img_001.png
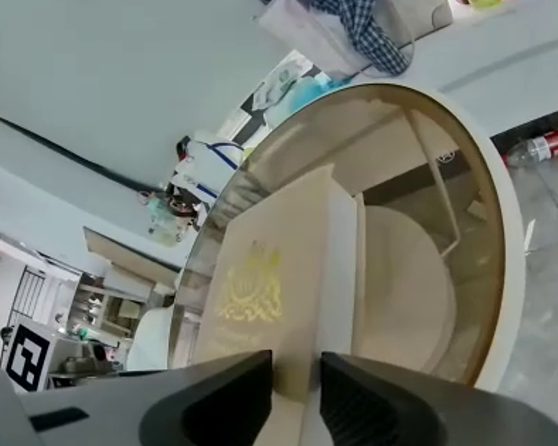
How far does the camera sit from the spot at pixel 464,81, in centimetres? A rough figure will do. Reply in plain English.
Relative to the camera, the spot at pixel 464,81 sits at a depth of 32 centimeters.
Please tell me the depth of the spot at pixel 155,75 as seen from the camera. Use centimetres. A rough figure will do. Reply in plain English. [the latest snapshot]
In camera coordinates, the spot at pixel 155,75 has a depth of 62 centimeters.
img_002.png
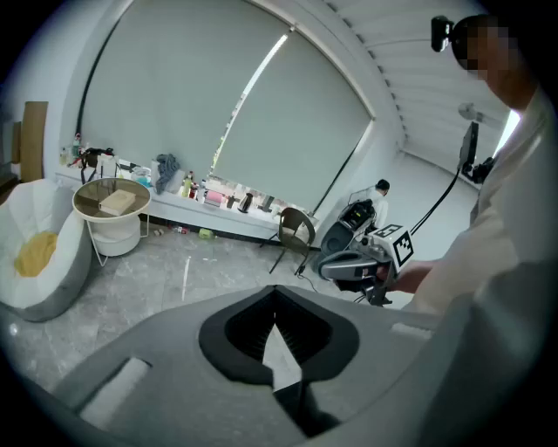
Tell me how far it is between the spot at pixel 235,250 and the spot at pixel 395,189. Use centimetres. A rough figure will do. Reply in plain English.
distance from the spot at pixel 235,250 to the spot at pixel 395,189 is roughly 301 centimeters
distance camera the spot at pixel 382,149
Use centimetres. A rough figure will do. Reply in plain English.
The spot at pixel 382,149 is at a depth of 181 centimeters.
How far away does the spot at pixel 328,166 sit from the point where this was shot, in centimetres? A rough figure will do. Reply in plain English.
The z-distance from the camera to the spot at pixel 328,166 is 180 centimeters.
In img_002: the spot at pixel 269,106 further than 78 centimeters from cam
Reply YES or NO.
YES
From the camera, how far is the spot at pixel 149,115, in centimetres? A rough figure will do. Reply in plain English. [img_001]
Seen from the camera, the spot at pixel 149,115 lies at a depth of 77 centimeters.
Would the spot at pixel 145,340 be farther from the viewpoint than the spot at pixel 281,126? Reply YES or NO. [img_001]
YES
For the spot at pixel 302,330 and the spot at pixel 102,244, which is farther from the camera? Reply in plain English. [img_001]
Given the spot at pixel 302,330 and the spot at pixel 102,244, the farther one from the lens is the spot at pixel 102,244.
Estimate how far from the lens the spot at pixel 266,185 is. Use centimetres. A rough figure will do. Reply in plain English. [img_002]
From the lens, the spot at pixel 266,185 is about 164 centimeters away.
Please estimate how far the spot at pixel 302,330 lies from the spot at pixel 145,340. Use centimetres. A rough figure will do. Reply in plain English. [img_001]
The direct distance between the spot at pixel 302,330 and the spot at pixel 145,340 works out to 87 centimeters.
